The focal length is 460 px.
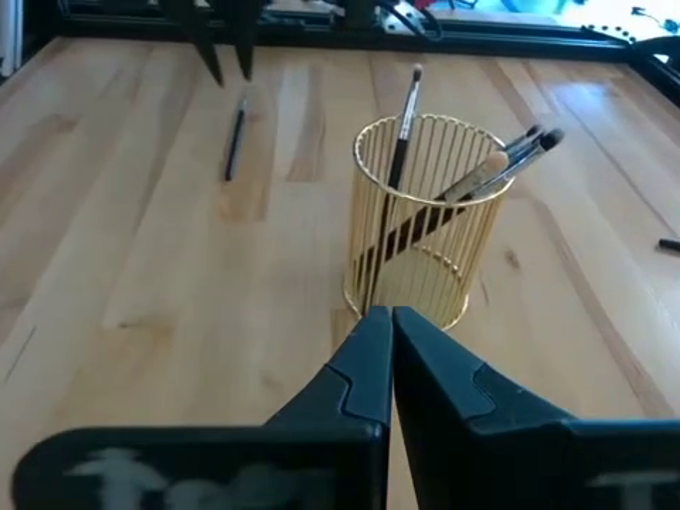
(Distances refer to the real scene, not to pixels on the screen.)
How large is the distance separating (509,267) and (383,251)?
0.126 m

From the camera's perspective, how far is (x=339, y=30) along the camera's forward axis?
0.561m

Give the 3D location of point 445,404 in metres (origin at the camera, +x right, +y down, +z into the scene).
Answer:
(0.016, 0.022, 0.067)

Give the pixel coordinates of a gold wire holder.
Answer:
[427,225]

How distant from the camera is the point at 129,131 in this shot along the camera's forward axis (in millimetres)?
410

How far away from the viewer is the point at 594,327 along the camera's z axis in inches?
10.96

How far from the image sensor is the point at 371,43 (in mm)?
565

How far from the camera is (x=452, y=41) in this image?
0.571m

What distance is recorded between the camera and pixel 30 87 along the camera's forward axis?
0.457 meters

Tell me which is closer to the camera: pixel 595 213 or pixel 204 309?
pixel 204 309

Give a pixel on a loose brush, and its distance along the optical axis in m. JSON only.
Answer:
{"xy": [234, 138], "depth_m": 0.408}

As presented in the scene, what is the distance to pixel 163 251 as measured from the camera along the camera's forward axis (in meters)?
0.307

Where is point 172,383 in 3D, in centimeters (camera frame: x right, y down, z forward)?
(-8.6, 6.6, 24.1)

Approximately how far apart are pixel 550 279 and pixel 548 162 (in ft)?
0.497

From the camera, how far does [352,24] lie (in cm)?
56.2

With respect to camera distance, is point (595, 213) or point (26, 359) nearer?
point (26, 359)

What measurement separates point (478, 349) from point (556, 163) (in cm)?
23.0

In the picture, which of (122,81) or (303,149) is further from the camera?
(122,81)

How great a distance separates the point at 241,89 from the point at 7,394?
34.9cm
